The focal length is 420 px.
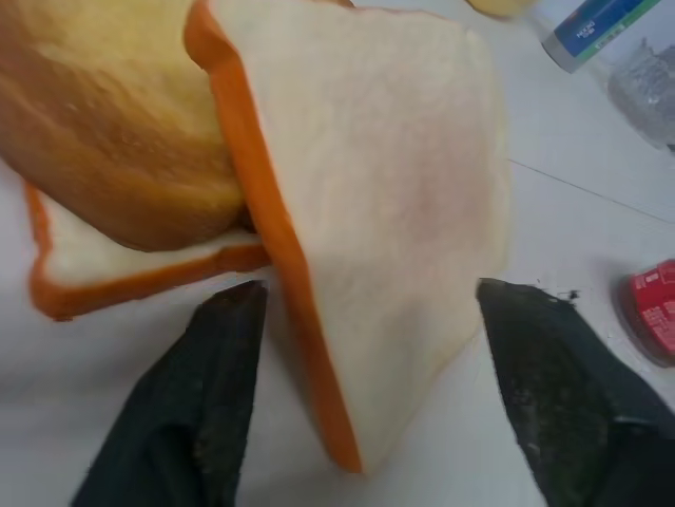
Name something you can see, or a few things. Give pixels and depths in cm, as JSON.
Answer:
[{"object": "bread slice", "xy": [390, 211], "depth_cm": 11.6}]

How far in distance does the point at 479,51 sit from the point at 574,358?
0.138m

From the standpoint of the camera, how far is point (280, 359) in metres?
0.113

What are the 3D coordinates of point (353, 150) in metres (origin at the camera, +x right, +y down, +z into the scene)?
(0.004, -0.027, 0.105)

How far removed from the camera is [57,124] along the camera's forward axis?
3.27 inches

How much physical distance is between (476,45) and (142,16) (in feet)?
0.393

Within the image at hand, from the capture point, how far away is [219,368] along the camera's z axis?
7.0cm

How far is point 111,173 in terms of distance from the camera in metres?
0.086

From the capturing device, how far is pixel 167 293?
10.6 cm

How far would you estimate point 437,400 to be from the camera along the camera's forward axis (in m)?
0.137

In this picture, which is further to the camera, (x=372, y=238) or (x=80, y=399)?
(x=372, y=238)

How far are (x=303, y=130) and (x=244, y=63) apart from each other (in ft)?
0.060

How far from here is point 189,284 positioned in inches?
4.32

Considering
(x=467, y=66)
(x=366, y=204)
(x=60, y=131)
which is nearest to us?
(x=60, y=131)

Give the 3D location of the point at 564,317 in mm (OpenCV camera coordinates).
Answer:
(41, 11, 75)

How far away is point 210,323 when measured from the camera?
0.085m

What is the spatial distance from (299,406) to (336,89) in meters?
0.082

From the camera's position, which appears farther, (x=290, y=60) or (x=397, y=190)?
(x=397, y=190)
